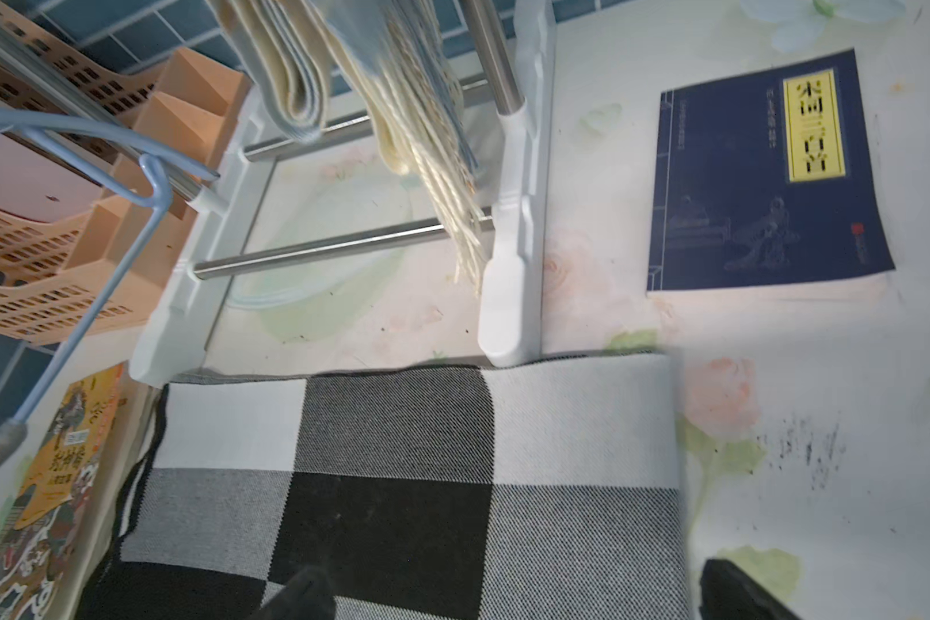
**Is the gripper going to be short of the scarf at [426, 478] even after moving 100 mm in the direction it points? (Y/N)**
Y.

**Am I to the right of the scarf, meaning I should slide left? (Y/N)**
Y.

